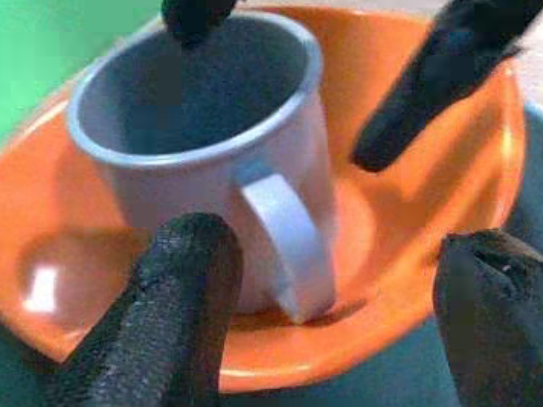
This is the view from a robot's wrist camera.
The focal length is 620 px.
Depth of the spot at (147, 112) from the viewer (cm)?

23.4

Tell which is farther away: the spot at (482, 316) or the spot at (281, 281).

spot at (281, 281)

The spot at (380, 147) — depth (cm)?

18.0

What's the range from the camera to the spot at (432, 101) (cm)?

16.7

